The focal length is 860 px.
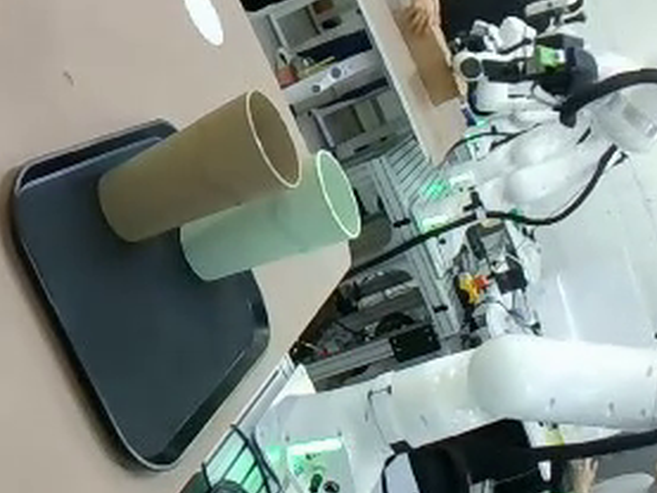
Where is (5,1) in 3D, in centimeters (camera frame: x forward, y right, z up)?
(68.5, -27.5, 21.5)

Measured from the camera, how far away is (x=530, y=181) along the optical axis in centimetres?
267.1

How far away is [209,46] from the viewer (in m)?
1.080

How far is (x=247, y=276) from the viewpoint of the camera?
0.924 m

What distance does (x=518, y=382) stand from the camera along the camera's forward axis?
105.8cm

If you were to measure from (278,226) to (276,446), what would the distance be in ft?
1.570

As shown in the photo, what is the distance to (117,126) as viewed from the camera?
0.785 m

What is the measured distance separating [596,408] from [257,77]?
0.647m

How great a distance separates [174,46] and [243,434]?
493 mm

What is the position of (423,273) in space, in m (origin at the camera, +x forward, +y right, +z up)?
(2.603, 0.290, -0.082)

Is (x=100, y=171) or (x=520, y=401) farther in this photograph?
(x=520, y=401)

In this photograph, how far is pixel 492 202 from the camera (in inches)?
104.94

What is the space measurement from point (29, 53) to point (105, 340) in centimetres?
25.7

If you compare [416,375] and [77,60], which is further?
[416,375]

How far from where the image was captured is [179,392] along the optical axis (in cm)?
72.3

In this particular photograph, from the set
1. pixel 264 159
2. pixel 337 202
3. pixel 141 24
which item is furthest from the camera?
pixel 141 24

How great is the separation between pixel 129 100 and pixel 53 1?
0.128 metres

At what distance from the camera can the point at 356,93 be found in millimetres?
2822

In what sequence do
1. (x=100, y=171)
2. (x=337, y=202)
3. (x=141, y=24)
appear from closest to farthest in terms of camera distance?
(x=100, y=171) < (x=337, y=202) < (x=141, y=24)

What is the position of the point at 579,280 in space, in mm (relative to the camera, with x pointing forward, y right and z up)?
(2747, 829, -109)

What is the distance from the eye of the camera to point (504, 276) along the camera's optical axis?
297.9 cm

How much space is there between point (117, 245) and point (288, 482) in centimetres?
53.6

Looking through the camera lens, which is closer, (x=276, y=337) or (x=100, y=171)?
(x=100, y=171)
